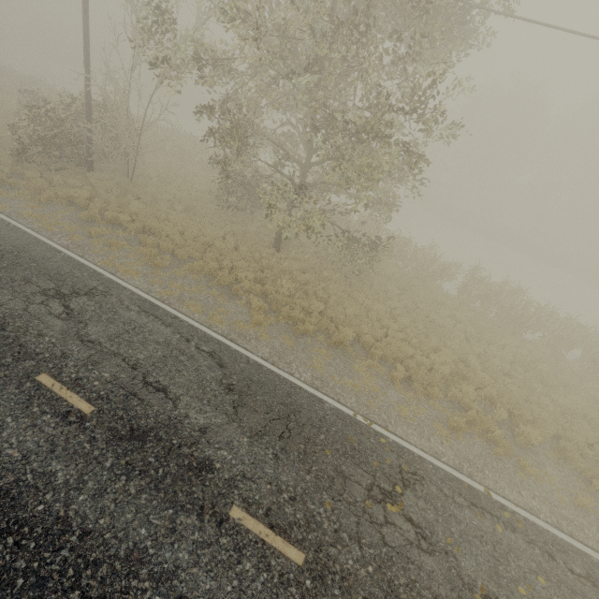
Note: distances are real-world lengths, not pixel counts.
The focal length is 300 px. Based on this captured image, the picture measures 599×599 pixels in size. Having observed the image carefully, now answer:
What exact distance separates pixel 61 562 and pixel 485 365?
13623mm

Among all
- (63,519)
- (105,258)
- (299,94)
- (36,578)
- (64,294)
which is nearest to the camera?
(36,578)

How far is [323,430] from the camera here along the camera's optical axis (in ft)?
24.5

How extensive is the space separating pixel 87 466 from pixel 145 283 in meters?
6.37

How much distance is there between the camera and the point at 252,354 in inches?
354

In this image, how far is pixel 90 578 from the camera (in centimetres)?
432

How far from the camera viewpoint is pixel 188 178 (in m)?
20.1

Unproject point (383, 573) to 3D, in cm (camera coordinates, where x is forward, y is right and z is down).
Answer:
(538, 150, 492)

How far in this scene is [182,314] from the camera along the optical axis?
949 cm

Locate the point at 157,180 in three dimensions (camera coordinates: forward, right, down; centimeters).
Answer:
(1911, -905, -761)

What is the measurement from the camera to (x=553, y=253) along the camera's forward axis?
33.7 metres

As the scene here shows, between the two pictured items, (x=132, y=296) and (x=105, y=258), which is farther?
(x=105, y=258)

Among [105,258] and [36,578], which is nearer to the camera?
[36,578]

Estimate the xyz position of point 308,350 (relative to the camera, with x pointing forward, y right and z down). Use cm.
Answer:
(1008, 30, 172)

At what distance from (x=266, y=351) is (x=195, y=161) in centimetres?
2075

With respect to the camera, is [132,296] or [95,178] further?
[95,178]

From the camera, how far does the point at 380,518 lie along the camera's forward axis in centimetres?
612

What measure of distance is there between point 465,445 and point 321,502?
5.12 m

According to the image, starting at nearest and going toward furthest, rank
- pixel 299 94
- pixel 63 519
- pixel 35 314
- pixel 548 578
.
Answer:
pixel 63 519, pixel 548 578, pixel 35 314, pixel 299 94

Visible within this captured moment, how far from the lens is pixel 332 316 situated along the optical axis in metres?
12.3

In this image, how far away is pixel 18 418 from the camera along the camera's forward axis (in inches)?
224
